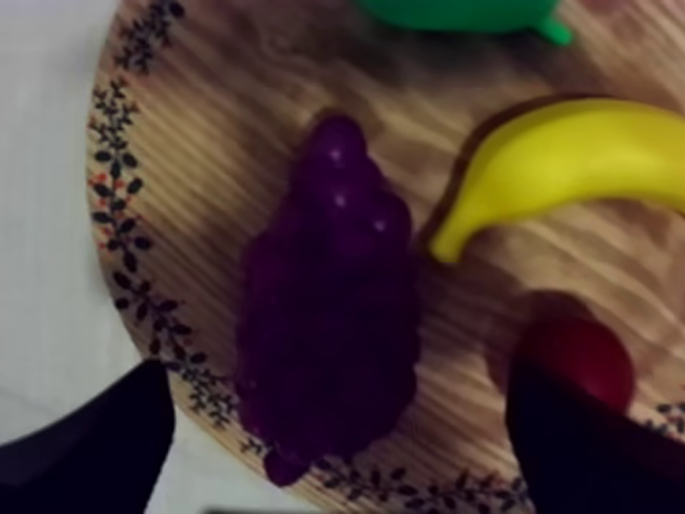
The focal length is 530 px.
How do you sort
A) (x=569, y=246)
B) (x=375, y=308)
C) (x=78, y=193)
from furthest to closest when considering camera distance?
1. (x=78, y=193)
2. (x=569, y=246)
3. (x=375, y=308)

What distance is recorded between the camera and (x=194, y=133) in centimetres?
18.8

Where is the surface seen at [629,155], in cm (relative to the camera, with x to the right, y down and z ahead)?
(8.8, -3.2, 14.5)

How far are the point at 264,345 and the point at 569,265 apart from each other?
0.114 meters

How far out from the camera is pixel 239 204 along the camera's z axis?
193 mm

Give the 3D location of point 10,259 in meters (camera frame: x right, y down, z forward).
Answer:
(-0.158, 0.001, 0.217)

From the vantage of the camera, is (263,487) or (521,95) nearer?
(521,95)

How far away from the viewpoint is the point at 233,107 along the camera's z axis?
0.185m

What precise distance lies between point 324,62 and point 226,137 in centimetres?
4.5

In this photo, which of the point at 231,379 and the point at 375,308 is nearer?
the point at 375,308

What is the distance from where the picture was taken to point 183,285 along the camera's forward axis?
0.652ft

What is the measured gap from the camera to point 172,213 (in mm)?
194

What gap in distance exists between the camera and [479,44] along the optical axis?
0.565ft

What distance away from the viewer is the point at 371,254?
157mm

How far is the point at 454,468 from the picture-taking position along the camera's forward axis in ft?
0.666

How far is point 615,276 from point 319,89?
0.430ft

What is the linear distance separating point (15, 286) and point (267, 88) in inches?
6.07
